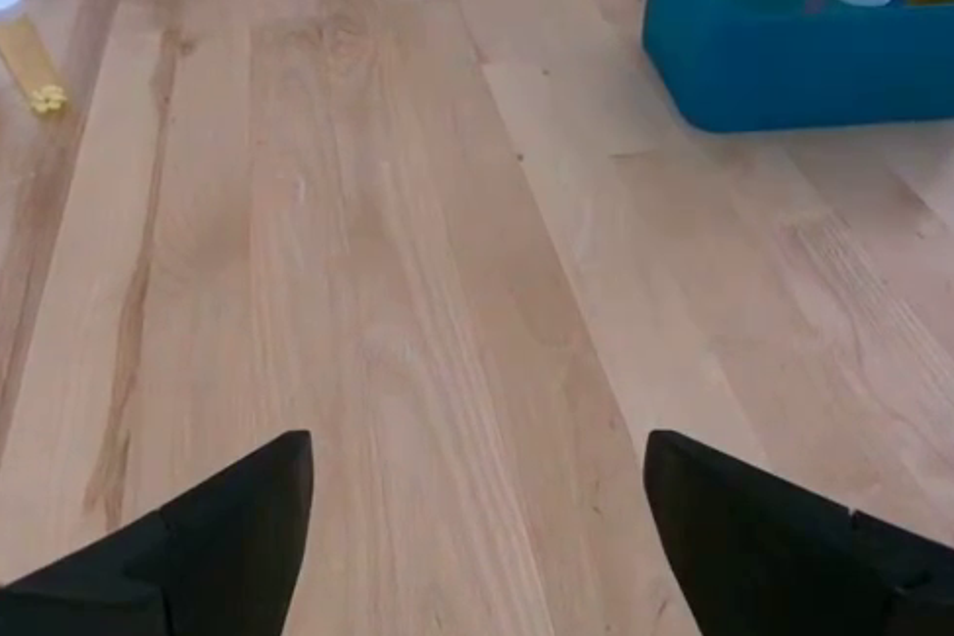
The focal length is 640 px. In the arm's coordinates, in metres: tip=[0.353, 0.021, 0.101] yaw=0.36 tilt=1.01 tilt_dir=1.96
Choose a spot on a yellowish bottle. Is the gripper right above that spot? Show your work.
Yellowish bottle: at (18, 42)
Going straight down, the gripper lands at: (465, 623)
Gap right in the image ≈ -0.225 m
Gap up in the image ≈ 0.278 m
Image right, in the arm's axes = (cos(yaw), sin(yaw)) = (cos(0.36), sin(0.36)) = (0.936, 0.352)
Image up, in the arm's axes = (-sin(yaw), cos(yaw)) = (-0.352, 0.936)
Move = gap right * image right + gap up * image up = -0.225 * (0.936, 0.352) + 0.278 * (-0.352, 0.936) = (-0.308, 0.181) m
Target = tip + move = (0.353, 0.021) + (-0.308, 0.181) = (0.045, 0.202) m
Distance to move = sqrt((-0.308)^2 + 0.181^2) = 0.357 m
Lined up (within 0.02 m)? 0.357 >= 0.02, so no
